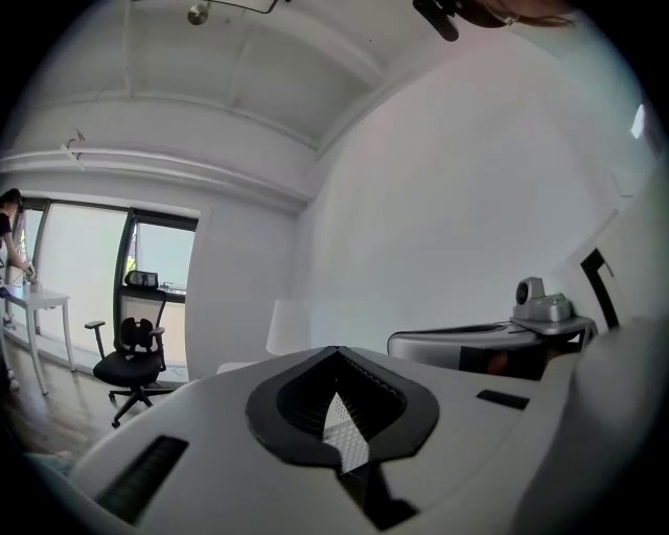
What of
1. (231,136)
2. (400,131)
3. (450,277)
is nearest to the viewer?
(450,277)

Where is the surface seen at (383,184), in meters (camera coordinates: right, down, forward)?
(0.272, -0.470, 0.807)

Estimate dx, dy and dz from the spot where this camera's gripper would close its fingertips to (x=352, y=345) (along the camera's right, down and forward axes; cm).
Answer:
(9.6, 39.7, 74.6)

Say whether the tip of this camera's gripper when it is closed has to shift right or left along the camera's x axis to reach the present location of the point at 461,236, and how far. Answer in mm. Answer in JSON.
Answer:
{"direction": "right", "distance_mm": 453}

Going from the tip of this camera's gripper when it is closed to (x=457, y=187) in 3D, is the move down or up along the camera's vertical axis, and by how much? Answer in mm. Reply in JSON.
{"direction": "up", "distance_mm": 370}

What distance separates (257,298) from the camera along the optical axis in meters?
1.561

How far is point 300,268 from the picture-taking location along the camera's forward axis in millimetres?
1542

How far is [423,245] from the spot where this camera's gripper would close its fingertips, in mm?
629

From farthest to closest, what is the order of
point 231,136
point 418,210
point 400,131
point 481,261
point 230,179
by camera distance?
point 231,136, point 230,179, point 400,131, point 418,210, point 481,261

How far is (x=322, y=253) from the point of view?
123.9cm

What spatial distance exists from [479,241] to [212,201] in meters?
2.043

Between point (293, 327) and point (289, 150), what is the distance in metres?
2.164

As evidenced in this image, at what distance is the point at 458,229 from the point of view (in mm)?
491

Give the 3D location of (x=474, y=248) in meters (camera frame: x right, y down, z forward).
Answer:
(0.483, -0.068, 0.441)

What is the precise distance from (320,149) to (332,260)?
5.219 feet

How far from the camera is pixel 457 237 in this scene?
49.3cm

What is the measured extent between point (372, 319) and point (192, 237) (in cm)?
196.3

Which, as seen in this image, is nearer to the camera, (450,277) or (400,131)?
(450,277)

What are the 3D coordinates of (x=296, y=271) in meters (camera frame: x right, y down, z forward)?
(-0.403, 0.036, 1.627)

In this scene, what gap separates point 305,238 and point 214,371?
169.2 centimetres

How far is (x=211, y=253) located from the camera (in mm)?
1312

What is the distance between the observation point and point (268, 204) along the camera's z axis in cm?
159.6

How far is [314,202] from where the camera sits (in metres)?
1.489

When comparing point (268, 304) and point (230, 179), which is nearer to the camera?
point (230, 179)

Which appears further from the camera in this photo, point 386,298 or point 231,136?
point 231,136

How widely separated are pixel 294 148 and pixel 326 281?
1.857m

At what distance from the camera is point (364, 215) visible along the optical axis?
90.8 cm
